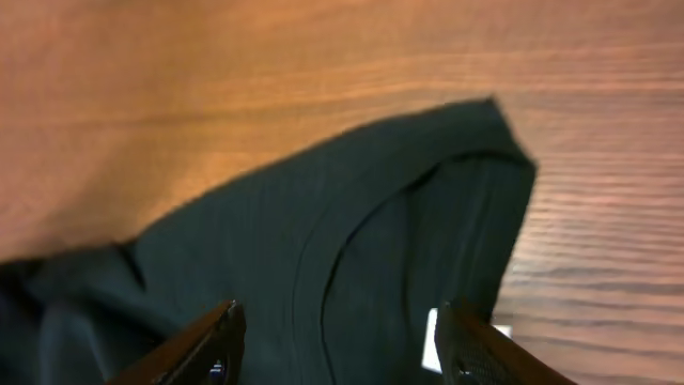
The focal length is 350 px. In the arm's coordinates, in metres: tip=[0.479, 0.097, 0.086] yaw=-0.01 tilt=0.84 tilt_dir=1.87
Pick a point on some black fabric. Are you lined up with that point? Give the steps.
Black fabric: at (361, 233)
Going straight down, the gripper lands at: (393, 319)
Error right in the picture: about -0.013 m
Error up in the picture: about 0.043 m
Picture right, in the arm's axes = (cos(yaw), sin(yaw)) = (cos(-0.01), sin(-0.01)) = (1.000, -0.010)
Picture up, in the arm's axes = (-sin(yaw), cos(yaw)) = (0.010, 1.000)
Move = error right * picture right + error up * picture up = -0.013 * (1.000, -0.010) + 0.043 * (0.010, 1.000) = (-0.013, 0.043) m
New position = tip + move = (0.479, 0.097) + (-0.013, 0.043) = (0.466, 0.140) m
Length of the move = sqrt((-0.013)^2 + 0.043^2) = 0.045 m
Lined up (within 0.02 m)? 0.045 >= 0.02, so no
